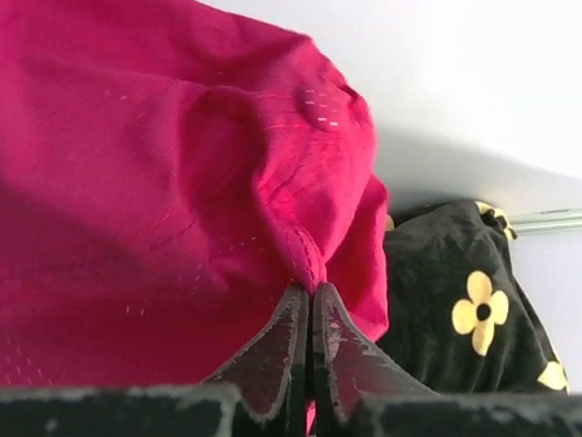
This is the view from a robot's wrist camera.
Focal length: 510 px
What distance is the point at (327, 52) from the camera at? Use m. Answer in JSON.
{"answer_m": 0.613}
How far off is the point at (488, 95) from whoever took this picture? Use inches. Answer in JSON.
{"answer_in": 26.3}
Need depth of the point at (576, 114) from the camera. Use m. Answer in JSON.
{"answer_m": 0.696}
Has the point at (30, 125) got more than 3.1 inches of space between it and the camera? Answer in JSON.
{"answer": true}
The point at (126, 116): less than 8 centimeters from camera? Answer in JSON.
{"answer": false}
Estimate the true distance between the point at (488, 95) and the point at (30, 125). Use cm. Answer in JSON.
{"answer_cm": 61.4}
